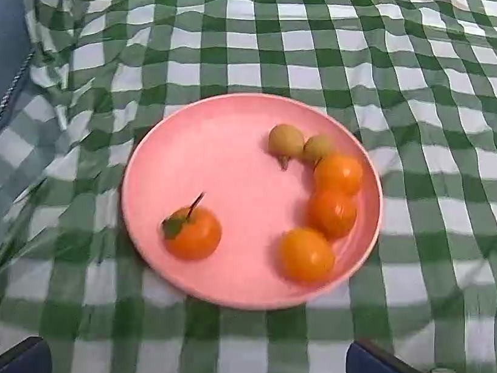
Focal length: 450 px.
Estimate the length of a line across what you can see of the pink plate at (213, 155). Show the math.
Real size ≈ 19.8 cm
Edge pixels: (123, 178), (380, 225)
Apparent size = sqrt((380 - 123)^2 + (225 - 178)^2) = 261 px
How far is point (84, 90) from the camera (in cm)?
43.0
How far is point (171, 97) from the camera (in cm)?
42.5
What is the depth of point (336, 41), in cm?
45.7
